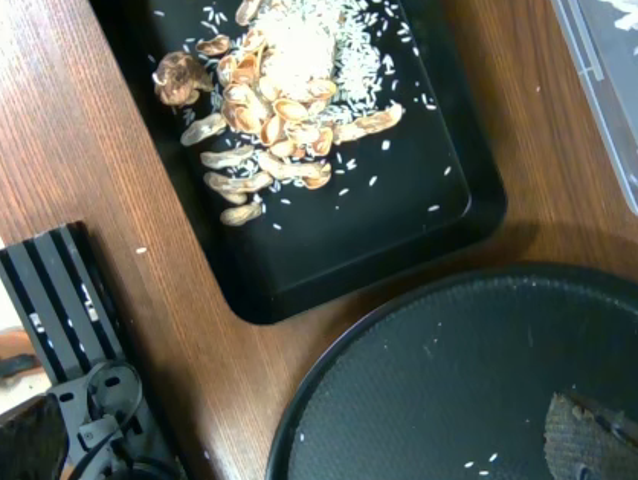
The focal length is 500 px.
Under 54 centimeters from my fingertips to the black tray @ (341, 248)? True or false?
True

